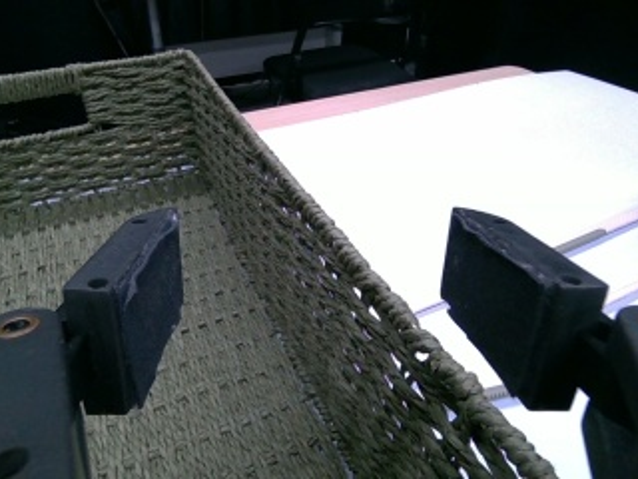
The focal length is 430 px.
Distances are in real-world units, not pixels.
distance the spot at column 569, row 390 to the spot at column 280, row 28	216.4 centimetres
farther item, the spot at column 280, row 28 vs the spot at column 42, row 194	the spot at column 280, row 28
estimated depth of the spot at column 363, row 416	18.6 centimetres
